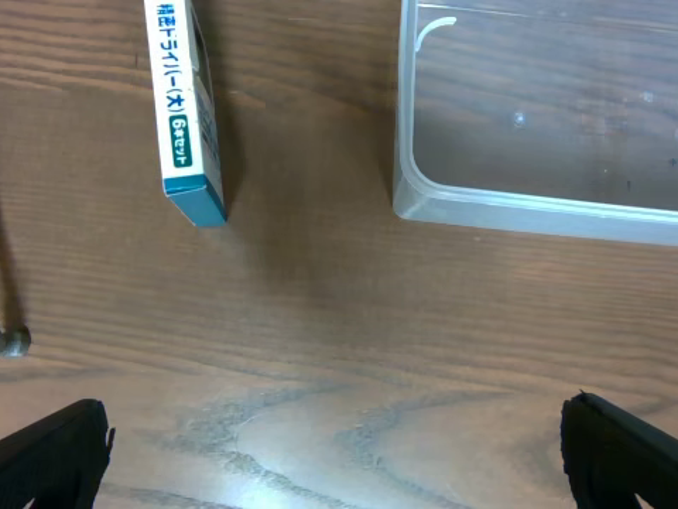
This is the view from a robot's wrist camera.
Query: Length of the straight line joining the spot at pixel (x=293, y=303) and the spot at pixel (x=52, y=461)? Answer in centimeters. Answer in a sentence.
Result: Going straight from the spot at pixel (x=293, y=303) to the spot at pixel (x=52, y=461) covers 21.8 centimeters.
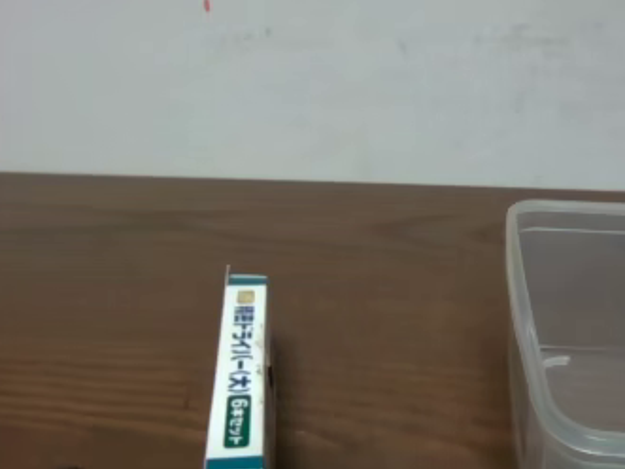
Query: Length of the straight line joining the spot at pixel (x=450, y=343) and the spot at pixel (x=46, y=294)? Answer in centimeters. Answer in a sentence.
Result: Going straight from the spot at pixel (x=450, y=343) to the spot at pixel (x=46, y=294) covers 29.6 centimeters.
